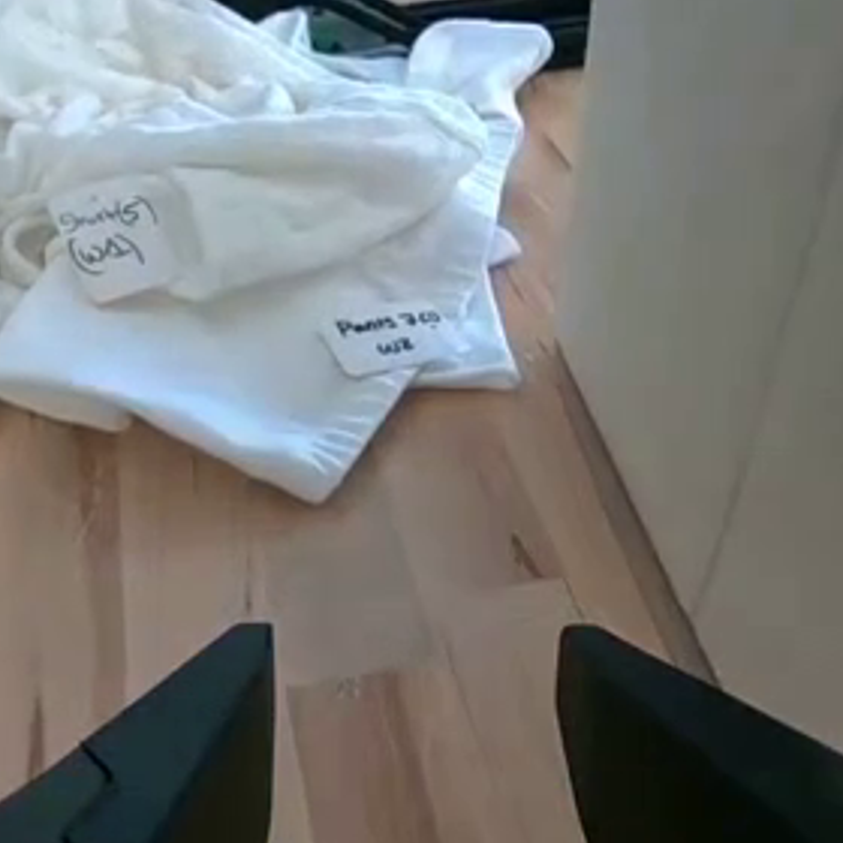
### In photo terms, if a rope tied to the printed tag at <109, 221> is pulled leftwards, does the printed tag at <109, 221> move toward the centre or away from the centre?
away from the centre

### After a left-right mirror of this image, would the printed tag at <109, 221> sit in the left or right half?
right

